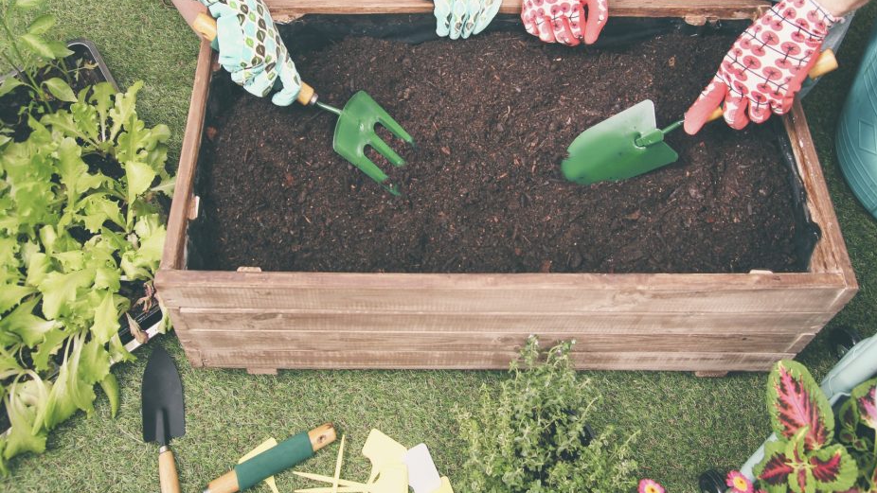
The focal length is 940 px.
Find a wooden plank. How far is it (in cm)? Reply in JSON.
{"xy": [494, 298], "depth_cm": 98.0}
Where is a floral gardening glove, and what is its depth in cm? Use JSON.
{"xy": [765, 64], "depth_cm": 104.8}
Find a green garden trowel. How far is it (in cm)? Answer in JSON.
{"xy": [635, 141], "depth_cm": 107.8}
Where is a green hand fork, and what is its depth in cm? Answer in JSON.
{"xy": [348, 121], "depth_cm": 107.7}
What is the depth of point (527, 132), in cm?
112.3
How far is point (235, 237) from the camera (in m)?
1.041
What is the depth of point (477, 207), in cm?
108.0
